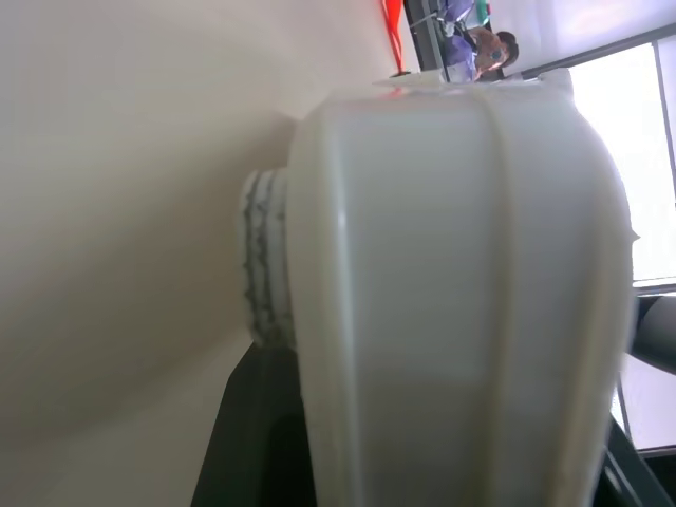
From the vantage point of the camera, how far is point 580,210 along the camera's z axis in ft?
0.171

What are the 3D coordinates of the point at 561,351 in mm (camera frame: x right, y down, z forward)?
(29, 13, 54)

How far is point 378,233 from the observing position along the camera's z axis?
5.1 cm

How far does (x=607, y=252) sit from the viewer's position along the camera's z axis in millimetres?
51

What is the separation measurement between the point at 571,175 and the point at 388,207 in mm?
24

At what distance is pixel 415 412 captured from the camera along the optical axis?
55 millimetres

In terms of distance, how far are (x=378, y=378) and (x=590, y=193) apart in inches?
1.41

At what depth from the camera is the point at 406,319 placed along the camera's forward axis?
53 millimetres

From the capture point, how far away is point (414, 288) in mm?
52

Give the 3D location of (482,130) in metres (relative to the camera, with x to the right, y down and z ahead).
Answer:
(0.019, -0.017, 0.055)

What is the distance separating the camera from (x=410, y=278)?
2.04 inches

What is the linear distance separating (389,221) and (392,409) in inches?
0.98

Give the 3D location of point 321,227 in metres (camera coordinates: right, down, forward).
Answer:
(-0.002, -0.003, 0.051)

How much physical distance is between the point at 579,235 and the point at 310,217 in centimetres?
3.4

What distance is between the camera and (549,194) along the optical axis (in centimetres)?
5.2

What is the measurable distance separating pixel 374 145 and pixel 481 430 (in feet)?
0.135

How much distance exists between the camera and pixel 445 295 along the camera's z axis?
5.3 centimetres
